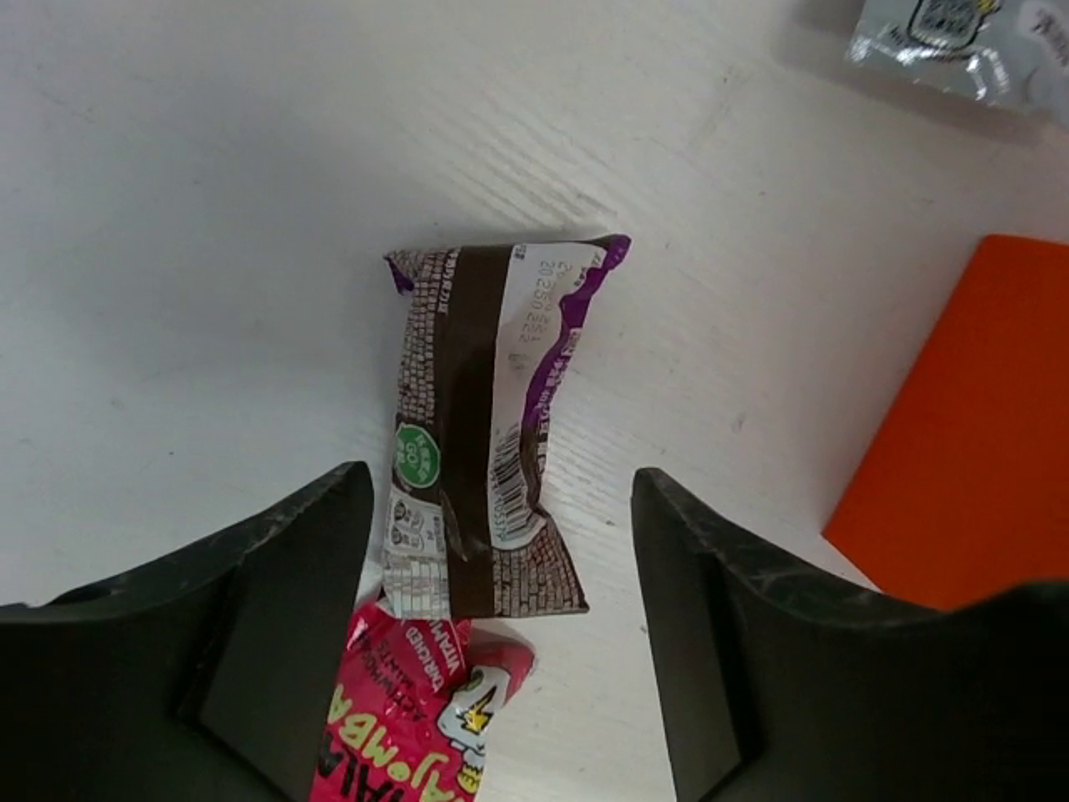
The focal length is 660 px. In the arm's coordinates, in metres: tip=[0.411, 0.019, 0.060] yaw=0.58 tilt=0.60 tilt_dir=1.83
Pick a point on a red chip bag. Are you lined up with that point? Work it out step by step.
Red chip bag: at (410, 717)
Where the gripper would land if lowered straight down: (488, 457)
Error right in the image ~ -0.024 m
Error up in the image ~ -0.088 m
Image right, in the arm's axes = (cos(yaw), sin(yaw)) = (cos(0.58), sin(0.58)) = (0.836, 0.548)
Image up, in the arm's axes = (-sin(yaw), cos(yaw)) = (-0.548, 0.836)
Move = error right * image right + error up * image up = -0.024 * (0.836, 0.548) + (-0.088) * (-0.548, 0.836) = (0.028, -0.087) m
Goal = tip + move = (0.411, 0.019) + (0.028, -0.087) = (0.439, -0.068) m
Distance to move = sqrt(0.028**2 + (-0.087)**2) = 0.091 m
Lined up (within 0.02 m)? 0.091 >= 0.02, so no
